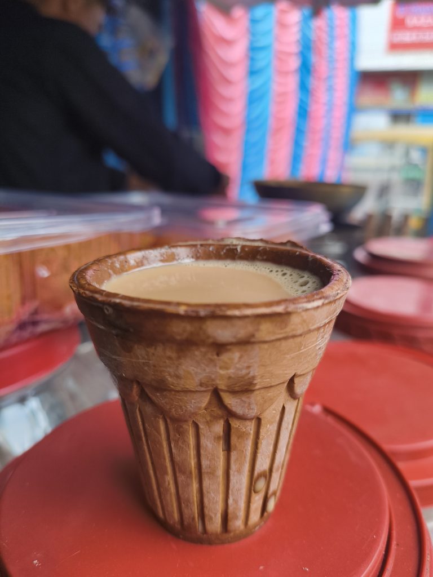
i need the depth for the cup rim seen at x=212, y=310 -> 152 mm.
How far does the camera sit from the terracotta kulhad cup seen at x=211, y=382? -> 160 mm.
Assess if point x=49, y=384 is at a larger distance from the camera than point x=219, y=322. -> Yes.
Range to point x=224, y=357? -> 157 mm.
depth from camera for point x=350, y=477 -> 188 mm.
